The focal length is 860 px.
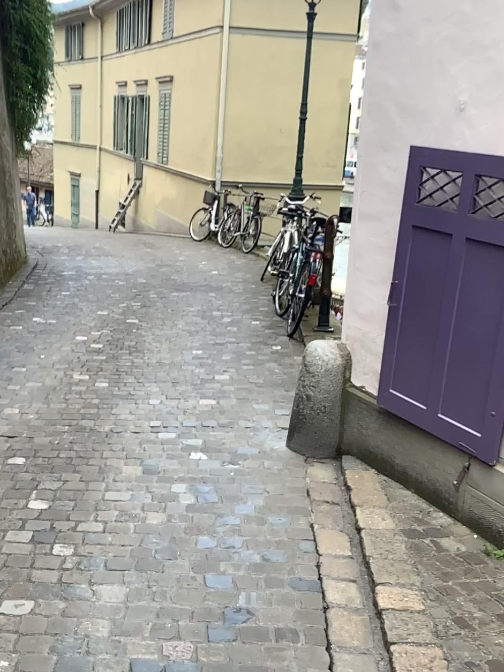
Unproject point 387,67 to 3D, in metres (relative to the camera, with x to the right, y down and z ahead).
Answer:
(0.58, -1.16, 3.73)

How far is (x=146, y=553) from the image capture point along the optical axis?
3.13 meters

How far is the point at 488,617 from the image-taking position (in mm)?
2806

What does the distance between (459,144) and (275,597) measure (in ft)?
6.12

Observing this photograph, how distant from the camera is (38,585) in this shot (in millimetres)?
2855

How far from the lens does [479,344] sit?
3.36m

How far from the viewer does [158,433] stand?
4.45 metres

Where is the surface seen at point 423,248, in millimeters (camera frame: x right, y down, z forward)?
(704, -360, 3565)

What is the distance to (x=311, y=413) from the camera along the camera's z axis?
4.34 metres

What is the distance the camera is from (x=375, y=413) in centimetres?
396

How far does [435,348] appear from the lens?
3563 millimetres

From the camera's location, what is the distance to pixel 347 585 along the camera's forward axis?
3.00 metres

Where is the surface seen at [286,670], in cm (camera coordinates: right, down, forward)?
(10, 97, 249)
